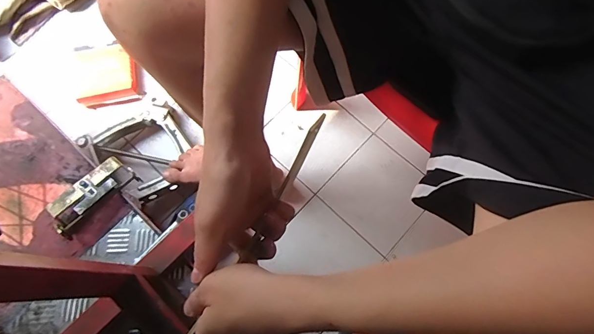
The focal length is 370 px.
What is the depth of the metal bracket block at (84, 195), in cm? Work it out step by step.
Endpoints: (55, 227), (130, 168)
Physical span ≈ 15.9 cm
Span in pixels = √((130 − 55)² + (227 − 168)²) = 95 px
Distance = focal length × physical span / span in pixels = 370 × 15.9 / 95 = 61.9 cm
